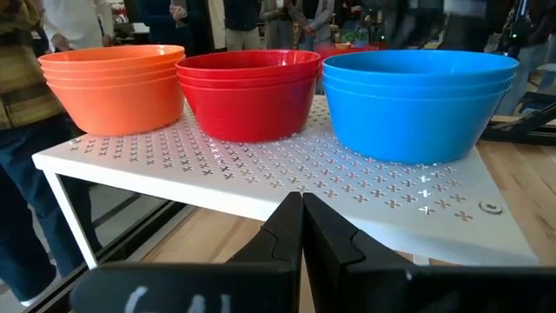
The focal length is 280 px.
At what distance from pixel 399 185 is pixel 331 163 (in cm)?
4.7

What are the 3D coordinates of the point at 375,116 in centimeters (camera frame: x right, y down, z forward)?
(6.0, -2.6, 17.7)

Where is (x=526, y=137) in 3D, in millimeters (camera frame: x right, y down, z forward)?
(512, -44, 577)

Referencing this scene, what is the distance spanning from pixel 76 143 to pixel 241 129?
5.97 inches

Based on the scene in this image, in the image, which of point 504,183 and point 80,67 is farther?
point 504,183

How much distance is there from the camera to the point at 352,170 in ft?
0.60

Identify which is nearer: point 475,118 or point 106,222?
point 475,118

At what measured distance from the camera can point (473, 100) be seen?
0.16 meters

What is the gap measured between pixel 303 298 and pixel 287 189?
174 millimetres

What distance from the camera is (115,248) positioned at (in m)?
0.33

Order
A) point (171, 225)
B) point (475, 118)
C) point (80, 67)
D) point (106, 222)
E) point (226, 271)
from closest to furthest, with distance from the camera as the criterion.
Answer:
point (226, 271) < point (475, 118) < point (80, 67) < point (171, 225) < point (106, 222)

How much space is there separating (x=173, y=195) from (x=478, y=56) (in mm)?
244

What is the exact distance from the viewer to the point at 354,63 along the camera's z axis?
25.3 centimetres

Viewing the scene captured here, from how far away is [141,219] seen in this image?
380 mm

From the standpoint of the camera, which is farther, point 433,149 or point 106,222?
point 106,222

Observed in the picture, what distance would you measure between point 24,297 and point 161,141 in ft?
4.76

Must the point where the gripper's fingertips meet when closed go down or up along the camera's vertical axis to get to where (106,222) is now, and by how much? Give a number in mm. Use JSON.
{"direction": "down", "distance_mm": 347}

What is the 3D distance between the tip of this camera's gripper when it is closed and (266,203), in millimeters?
51

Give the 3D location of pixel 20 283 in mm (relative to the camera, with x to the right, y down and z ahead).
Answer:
(-1046, 499, 1123)

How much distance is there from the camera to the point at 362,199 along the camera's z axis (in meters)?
0.15

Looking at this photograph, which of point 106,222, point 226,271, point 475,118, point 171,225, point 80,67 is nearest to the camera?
point 226,271

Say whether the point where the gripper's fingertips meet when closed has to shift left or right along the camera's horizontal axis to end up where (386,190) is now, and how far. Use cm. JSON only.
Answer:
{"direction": "right", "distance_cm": 5.1}

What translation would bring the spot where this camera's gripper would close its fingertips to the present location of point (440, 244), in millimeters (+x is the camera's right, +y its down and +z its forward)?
(63, 20, 19)

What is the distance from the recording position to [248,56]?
0.960 ft

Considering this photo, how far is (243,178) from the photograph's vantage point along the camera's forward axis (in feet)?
0.59

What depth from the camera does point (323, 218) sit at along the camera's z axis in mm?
83

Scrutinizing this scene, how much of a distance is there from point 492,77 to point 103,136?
0.30m
